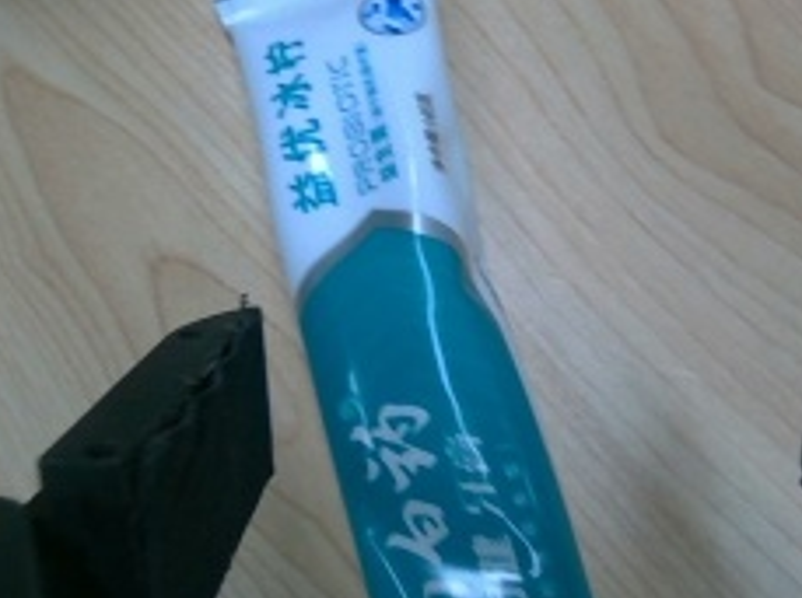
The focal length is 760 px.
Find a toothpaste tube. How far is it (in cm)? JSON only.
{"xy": [474, 578], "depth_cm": 10.8}
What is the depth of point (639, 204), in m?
0.150
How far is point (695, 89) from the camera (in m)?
0.157
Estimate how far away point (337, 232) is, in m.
0.129
